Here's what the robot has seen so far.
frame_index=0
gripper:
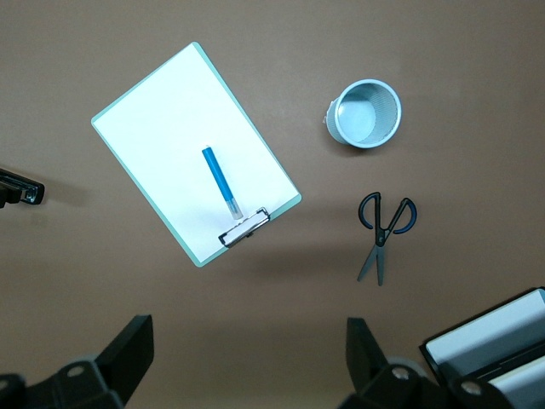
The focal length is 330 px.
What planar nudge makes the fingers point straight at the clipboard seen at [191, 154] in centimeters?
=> Translate 12.4 cm to the left and 10.1 cm up.
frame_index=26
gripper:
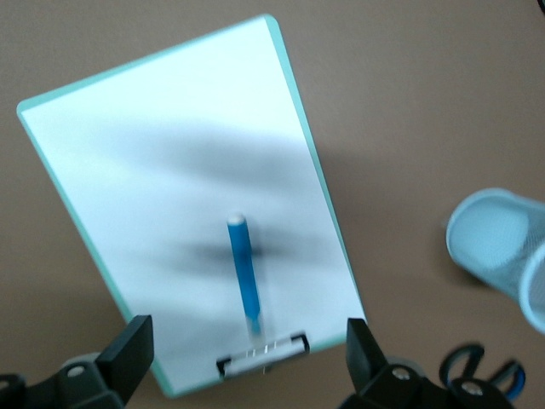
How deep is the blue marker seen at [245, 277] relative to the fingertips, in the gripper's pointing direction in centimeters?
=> 13.8 cm.
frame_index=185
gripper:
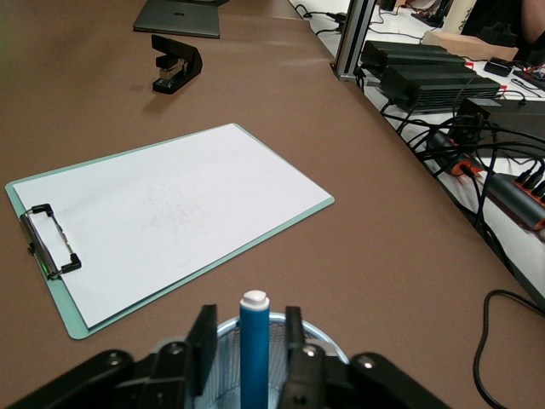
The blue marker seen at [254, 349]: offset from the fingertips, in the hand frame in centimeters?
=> 0.1 cm to the right, 1.1 cm down and 0.3 cm back in the gripper frame.
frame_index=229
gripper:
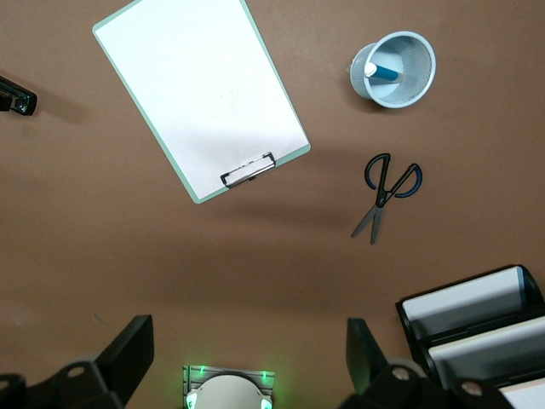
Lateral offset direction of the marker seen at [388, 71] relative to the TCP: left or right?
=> Easy: right.
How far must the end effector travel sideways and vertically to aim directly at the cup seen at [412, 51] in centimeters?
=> 20.0 cm to the right and 23.5 cm up in the gripper's own frame.
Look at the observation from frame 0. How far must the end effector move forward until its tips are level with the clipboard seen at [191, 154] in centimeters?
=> 40.4 cm.
